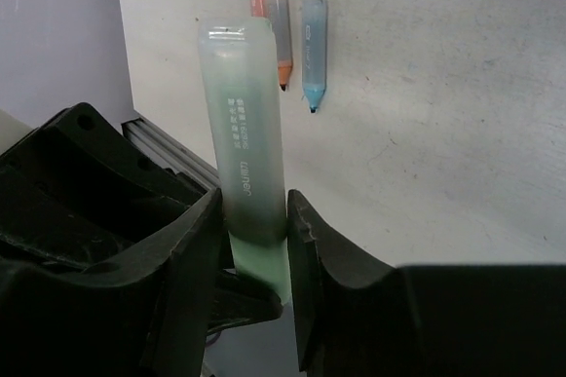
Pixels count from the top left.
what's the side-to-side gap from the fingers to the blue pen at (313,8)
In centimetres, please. 4.2 cm right
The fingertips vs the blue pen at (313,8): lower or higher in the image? lower
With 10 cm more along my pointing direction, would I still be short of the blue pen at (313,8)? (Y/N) Y
